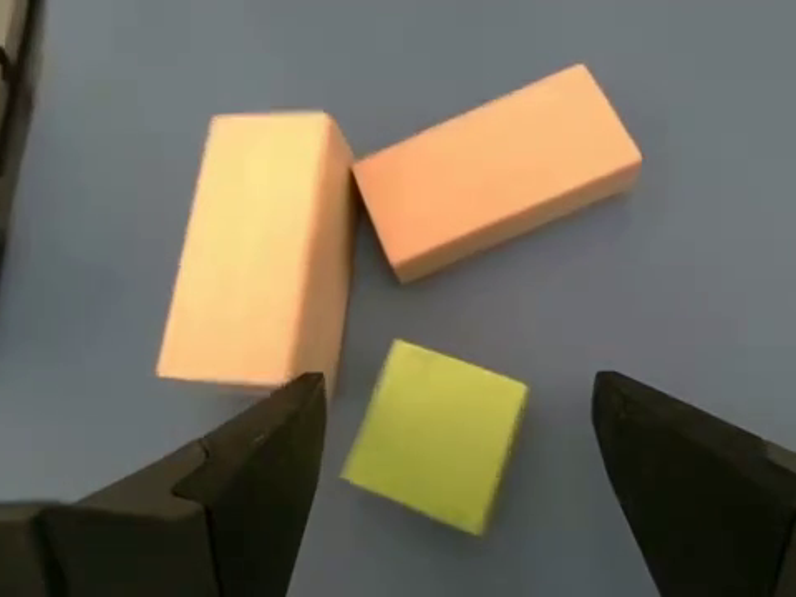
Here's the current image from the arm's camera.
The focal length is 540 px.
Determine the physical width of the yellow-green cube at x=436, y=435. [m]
About 0.027m.

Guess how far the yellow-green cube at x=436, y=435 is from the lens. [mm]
About 96mm.

